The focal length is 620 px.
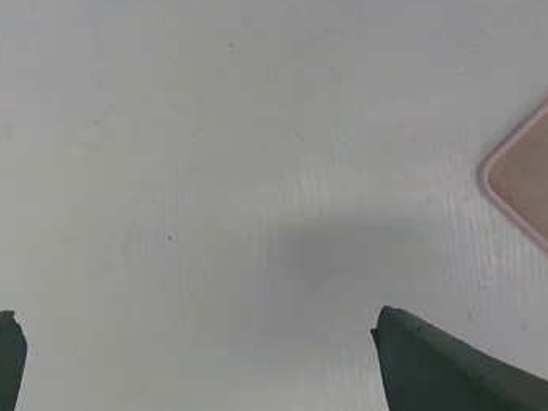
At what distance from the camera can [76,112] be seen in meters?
0.39

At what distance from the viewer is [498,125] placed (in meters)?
0.35

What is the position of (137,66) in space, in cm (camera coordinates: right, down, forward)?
(-8.6, -8.7, 38.5)

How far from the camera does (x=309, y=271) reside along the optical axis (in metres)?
0.36

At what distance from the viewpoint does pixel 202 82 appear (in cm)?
37.7

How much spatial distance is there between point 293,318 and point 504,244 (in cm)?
12.3

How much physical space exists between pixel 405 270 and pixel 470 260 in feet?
0.11

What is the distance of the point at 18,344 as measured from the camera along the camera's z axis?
0.451 ft

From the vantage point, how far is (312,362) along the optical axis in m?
0.36

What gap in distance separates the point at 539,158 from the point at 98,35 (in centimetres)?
26.9

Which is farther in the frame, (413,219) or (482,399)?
(413,219)

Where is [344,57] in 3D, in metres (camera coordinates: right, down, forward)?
(0.039, -0.084, 0.363)

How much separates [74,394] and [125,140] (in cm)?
17.1

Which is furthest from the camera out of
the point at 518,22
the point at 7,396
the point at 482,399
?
the point at 518,22

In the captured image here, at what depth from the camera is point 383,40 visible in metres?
0.36

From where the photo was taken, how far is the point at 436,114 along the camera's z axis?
354 millimetres

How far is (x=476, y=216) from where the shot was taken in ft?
1.15

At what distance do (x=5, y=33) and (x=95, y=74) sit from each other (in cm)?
7.3

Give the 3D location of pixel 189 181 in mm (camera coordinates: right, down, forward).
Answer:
(-53, -14, 378)

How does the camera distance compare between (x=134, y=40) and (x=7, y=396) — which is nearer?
(x=7, y=396)

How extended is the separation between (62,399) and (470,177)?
29.0 cm

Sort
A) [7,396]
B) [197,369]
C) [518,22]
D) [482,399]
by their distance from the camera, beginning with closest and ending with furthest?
[482,399], [7,396], [518,22], [197,369]

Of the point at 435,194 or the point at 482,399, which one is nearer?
the point at 482,399
